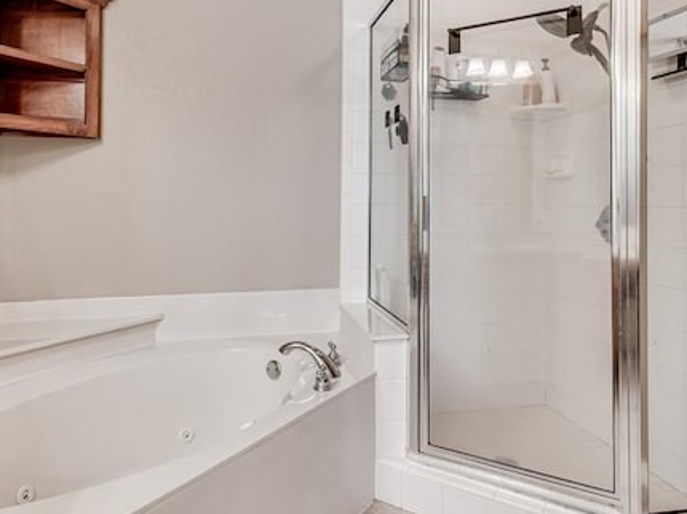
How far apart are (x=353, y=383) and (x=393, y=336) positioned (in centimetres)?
24

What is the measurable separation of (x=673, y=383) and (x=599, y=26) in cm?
120

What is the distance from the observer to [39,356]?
1.95m

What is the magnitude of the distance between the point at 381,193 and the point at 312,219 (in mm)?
351

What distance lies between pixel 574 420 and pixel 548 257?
616mm

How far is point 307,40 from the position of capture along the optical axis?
2.38 metres

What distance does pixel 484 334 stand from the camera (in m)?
2.20

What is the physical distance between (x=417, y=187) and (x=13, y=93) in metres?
1.70

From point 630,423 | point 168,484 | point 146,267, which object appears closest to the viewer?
point 168,484

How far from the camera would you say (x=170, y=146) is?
2298 mm

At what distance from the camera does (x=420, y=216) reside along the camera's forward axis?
1947 millimetres

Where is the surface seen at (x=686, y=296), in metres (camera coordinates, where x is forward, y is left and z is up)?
(1.81, -1.15, -0.13)

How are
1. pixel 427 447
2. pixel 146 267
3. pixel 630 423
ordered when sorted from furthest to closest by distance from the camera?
1. pixel 146 267
2. pixel 427 447
3. pixel 630 423

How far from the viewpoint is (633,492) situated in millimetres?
1582

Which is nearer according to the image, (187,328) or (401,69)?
(401,69)

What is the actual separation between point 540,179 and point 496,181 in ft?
0.58

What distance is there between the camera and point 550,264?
216 centimetres

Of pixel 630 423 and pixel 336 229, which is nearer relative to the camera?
pixel 630 423

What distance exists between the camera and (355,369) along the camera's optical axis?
1.99 meters

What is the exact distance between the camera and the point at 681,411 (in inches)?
71.3

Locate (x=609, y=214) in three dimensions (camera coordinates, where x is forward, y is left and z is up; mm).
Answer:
(1641, -824, 135)

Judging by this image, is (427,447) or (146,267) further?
(146,267)

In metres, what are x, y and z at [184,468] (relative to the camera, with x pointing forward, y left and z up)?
(1.28, 0.37, -0.49)
